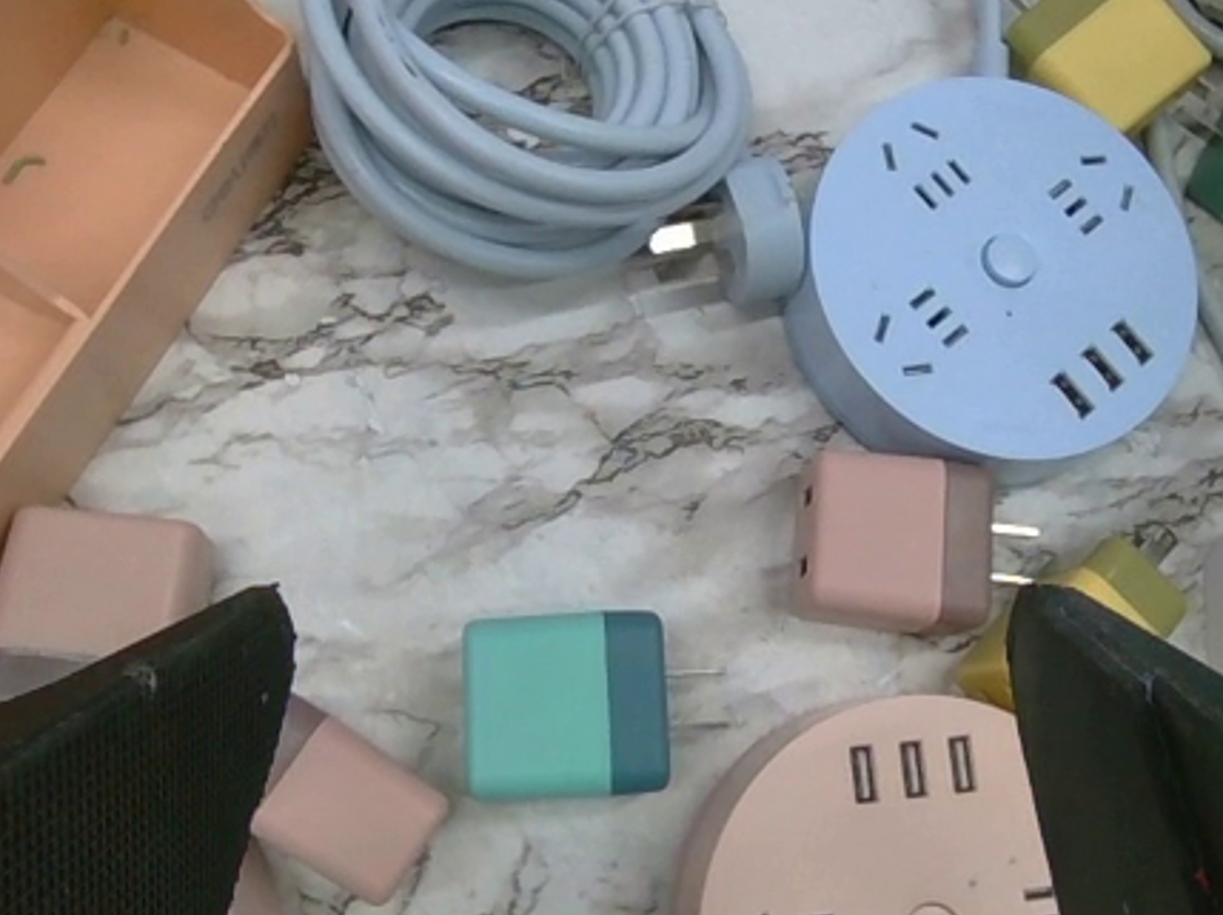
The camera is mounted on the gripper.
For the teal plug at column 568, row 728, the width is 4.4cm.
